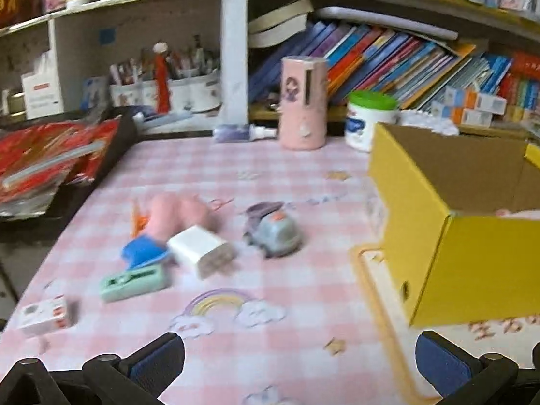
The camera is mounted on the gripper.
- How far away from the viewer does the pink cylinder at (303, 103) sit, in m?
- I'd estimate 0.577 meters.
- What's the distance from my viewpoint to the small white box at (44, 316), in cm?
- About 26.8 centimeters from the camera.
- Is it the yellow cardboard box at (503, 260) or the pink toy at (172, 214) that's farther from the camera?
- The pink toy.
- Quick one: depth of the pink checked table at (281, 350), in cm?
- Estimated at 28.4 centimeters.
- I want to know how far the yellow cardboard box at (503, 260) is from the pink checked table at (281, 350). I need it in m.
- About 0.197 meters, straight-line.
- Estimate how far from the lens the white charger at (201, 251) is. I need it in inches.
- It's roughly 13.4 inches from the lens.
